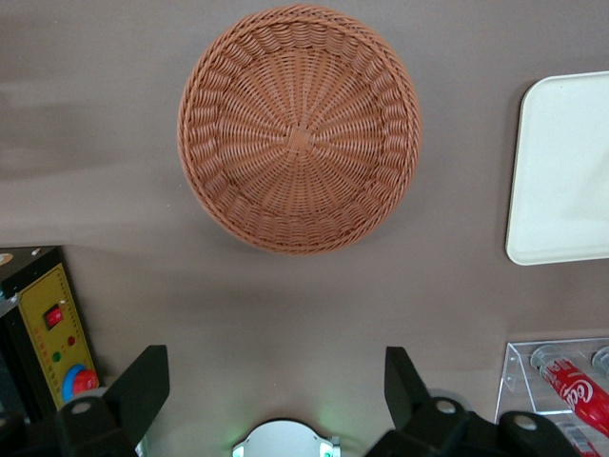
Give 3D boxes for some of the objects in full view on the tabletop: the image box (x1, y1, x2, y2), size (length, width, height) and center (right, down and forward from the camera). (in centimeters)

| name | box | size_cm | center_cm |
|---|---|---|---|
| round wicker basket | [178, 5, 421, 254] | [28.1, 28.1, 6.0] | [-0.7, -11.2, 47.1] |

